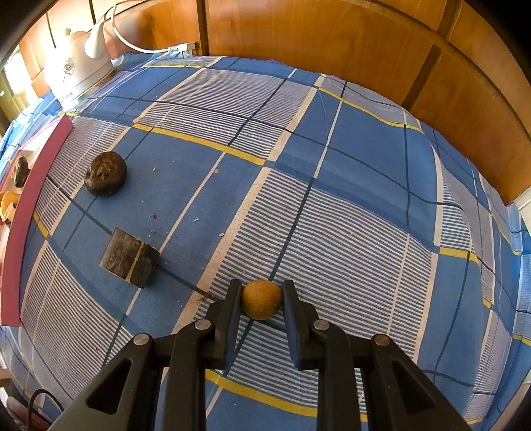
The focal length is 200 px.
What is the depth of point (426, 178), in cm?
15.8
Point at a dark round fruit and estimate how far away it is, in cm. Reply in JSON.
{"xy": [105, 173], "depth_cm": 12.7}
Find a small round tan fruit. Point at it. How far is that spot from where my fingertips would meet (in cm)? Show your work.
Where the fingertips would meet: pixel (263, 287), depth ≈ 12.9 cm
Small round tan fruit: pixel (261, 299), depth ≈ 10.6 cm
Ahead = object depth - fingertip depth = 10.6 - 12.9 = -2.3 cm
Right of the fingertips ≈ -0.1 cm
Down from the fingertips ≈ 0.0 cm
Straight-line distance = sqrt(ahead^2 + right^2 + down^2) = sqrt((-2.3)^2 + (-0.1)^2 + 0.0^2) = 2.3 cm
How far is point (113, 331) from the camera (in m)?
0.101
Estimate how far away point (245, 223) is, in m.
0.138
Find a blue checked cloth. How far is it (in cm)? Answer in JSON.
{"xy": [332, 199], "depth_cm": 14.9}
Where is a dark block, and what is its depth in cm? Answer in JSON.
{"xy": [129, 257], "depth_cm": 9.5}
